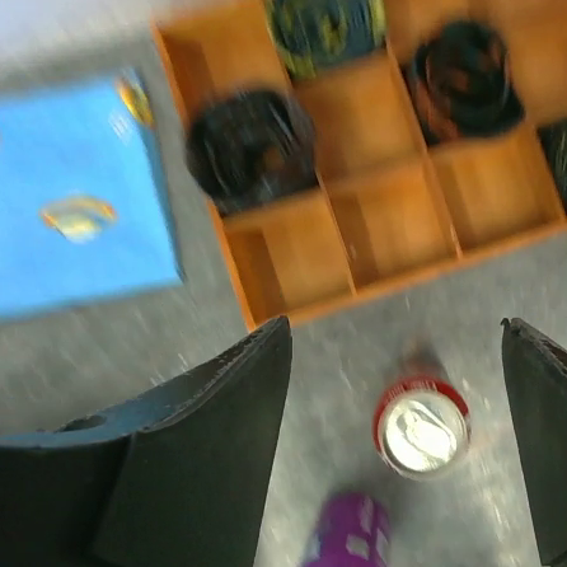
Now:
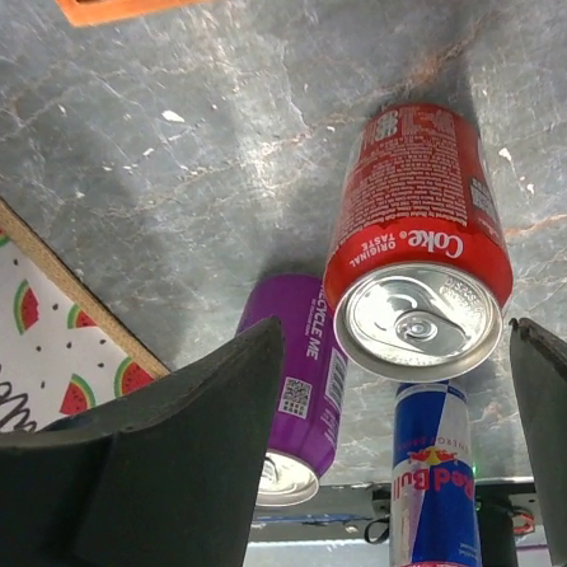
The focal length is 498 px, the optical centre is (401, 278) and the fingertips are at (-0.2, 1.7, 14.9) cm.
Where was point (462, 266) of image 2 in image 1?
[444, 392]
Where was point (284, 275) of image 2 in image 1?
[341, 494]
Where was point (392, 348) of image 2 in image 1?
[413, 457]
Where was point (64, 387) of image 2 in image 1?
out of view
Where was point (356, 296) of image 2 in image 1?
[390, 421]
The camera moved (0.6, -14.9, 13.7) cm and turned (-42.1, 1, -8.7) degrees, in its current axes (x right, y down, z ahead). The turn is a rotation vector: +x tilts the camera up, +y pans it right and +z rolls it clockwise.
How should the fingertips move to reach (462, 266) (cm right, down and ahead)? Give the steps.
In image 1: (444, 392)
Lens distortion: small
Corrected for the turn = (444, 392) rotated by (42.1, -1, 8.7) degrees = (451, 7)
Parallax in y = 7 - 266 = -259 px
Pixels from centre = 7 - 278 = -271 px
Depth = (focal length · move down - pixels from centre · move ahead) / parallax = (498 · (-14.9) - (-271) · 13.7) / (-259) = (-7420.2 - (-3712.7)) / (-259) = -3707.5 / (-259) = 14.3 cm
Right of the camera = (x - centre x) · depth / focal length = (462 - 401) · 14.3 / 498 = 1.8 cm
Down from the camera = (y - centre y) · depth / focal length = (266 - 278) · 14.3 / 498 = -0.3 cm
From the fingertips = (right, down, depth) - fingertips = (1.8, -0.3, 14.3) - (-0.2, 1.7, 14.9) = (2.0, -2.0, -0.6) cm
If I closed now, would that point be between the fingertips? maybe
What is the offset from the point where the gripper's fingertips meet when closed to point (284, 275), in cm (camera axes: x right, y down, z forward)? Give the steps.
In image 1: (341, 494)
Lens distortion: small
Corrected for the turn = (341, 494) rotated by (42.1, -1, 8.7) degrees = (331, 99)
Parallax in y = 99 - 275 = -176 px
Pixels from centre = 99 - 278 = -179 px
Depth = (focal length · move down - pixels from centre · move ahead) / parallax = (498 · (-14.9) - (-179) · 13.7) / (-176) = (-7420.2 - (-2452.3)) / (-176) = -4967.9 / (-176) = 28.2 cm
Right of the camera = (x - centre x) · depth / focal length = (284 - 401) · 28.2 / 498 = -6.6 cm
Down from the camera = (y - centre y) · depth / focal length = (275 - 278) · 28.2 / 498 = -0.2 cm
From the fingertips = (right, down, depth) - fingertips = (-6.6, -0.2, 28.2) - (-0.2, 1.7, 14.9) = (-6.4, -1.9, 13.3) cm
If I closed now, would that point be between the fingertips? no
